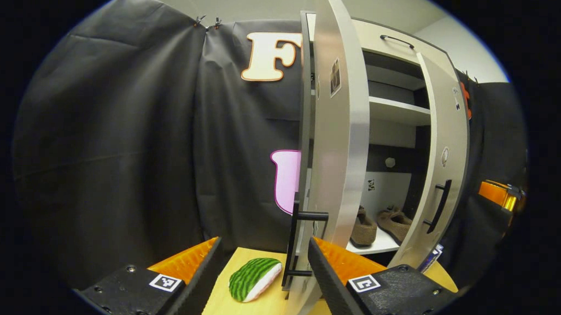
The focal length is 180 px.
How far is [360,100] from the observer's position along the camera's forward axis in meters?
0.100

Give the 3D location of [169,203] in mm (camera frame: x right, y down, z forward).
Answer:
(-382, 179, 500)

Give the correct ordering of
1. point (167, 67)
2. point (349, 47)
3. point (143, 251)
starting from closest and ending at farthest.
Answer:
point (349, 47) < point (143, 251) < point (167, 67)

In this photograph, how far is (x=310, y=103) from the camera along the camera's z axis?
0.349 m

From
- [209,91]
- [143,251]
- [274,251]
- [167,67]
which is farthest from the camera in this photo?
[274,251]

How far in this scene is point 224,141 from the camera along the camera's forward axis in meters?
0.671

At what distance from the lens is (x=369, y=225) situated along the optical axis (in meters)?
0.444

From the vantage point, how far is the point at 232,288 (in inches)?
18.16

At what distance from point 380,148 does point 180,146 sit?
30.17 inches

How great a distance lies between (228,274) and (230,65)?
3.510 feet

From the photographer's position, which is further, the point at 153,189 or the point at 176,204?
the point at 176,204

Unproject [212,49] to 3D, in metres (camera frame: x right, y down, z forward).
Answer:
(-0.296, -0.569, 0.618)

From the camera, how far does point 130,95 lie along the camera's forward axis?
328mm

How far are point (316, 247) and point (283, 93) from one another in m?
0.661

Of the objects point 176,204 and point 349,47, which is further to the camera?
point 176,204

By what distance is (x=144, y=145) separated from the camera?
15.66 inches

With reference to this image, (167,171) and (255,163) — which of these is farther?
(255,163)

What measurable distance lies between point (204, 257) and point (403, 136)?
2.587 ft

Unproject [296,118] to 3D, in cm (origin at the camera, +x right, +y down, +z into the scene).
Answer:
(6.3, -17.7, 67.6)

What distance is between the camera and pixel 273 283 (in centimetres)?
55.5

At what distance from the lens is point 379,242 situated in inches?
16.56

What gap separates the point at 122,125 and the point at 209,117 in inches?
14.17

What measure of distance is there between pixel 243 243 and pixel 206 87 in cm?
86.3
